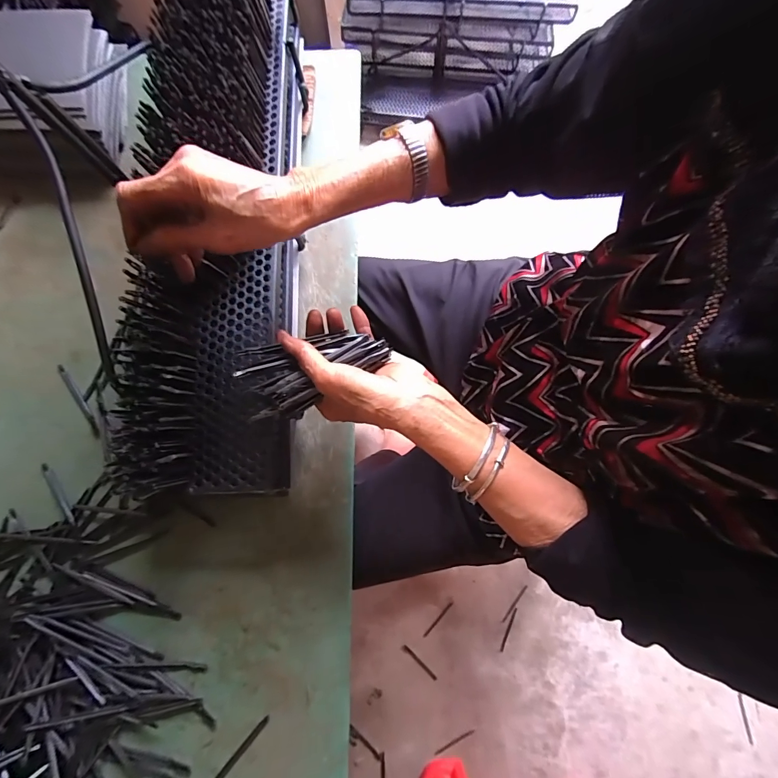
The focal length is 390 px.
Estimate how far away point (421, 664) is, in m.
0.917
